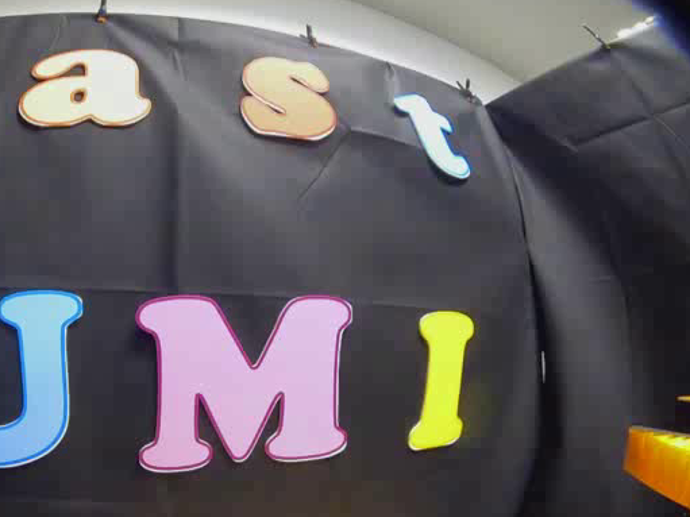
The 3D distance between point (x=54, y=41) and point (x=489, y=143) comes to 1020 mm.
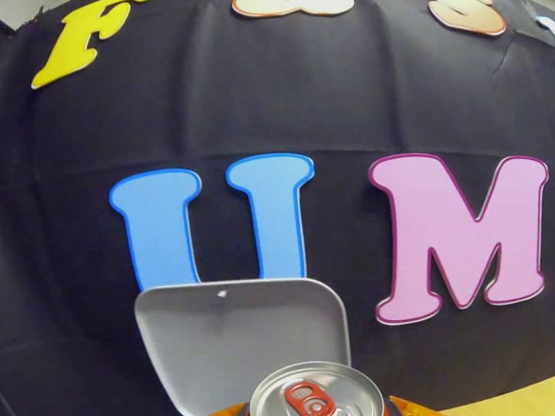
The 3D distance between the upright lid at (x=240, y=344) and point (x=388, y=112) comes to 426 mm.
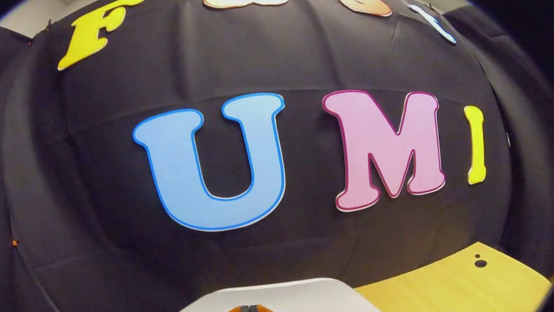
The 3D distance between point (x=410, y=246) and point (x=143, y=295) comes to 843 mm.
